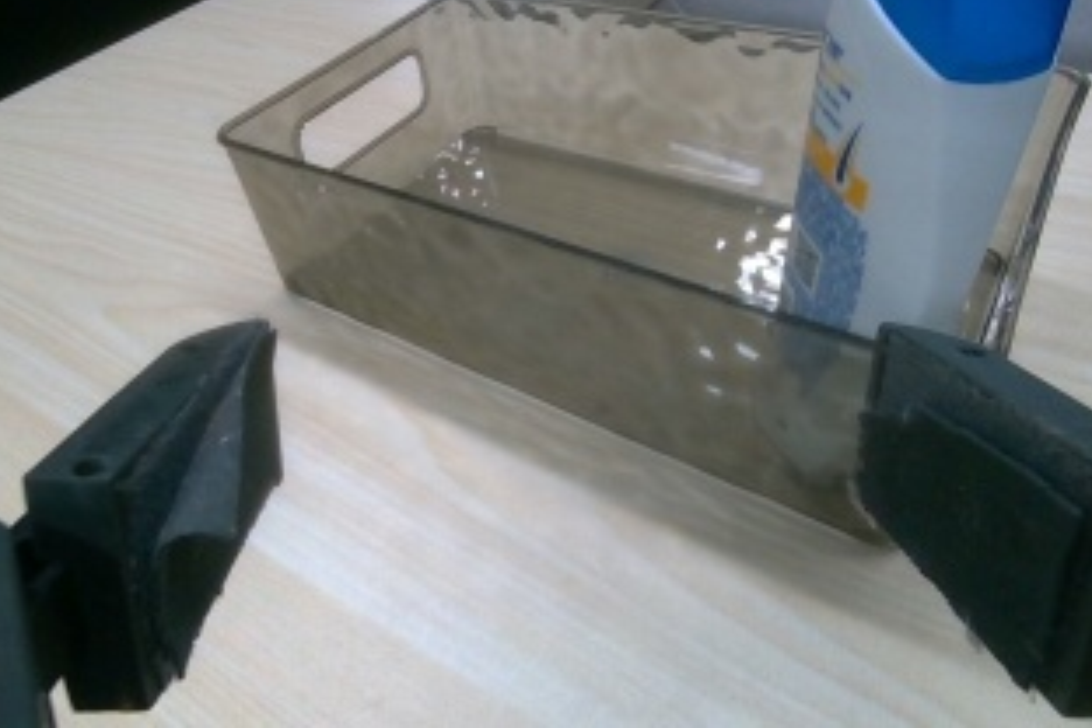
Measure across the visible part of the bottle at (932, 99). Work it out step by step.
Actual size ≈ 4.4 cm
Opposite edges: (817, 70), (1034, 126)
Apparent size = √((1034 - 817)² + (126 - 70)²) = 224 px
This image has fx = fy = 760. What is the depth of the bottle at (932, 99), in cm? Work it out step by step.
Depth = focal length × actual size / apparent size = 760 × 4.4 / 224 = 14.9 cm
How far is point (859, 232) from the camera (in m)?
0.170
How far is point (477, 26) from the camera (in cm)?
37.6
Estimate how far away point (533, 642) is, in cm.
20.7
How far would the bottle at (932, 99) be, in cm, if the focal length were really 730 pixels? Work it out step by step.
Depth = focal length × actual size / apparent size = 730 × 4.4 / 224 = 14.3 cm
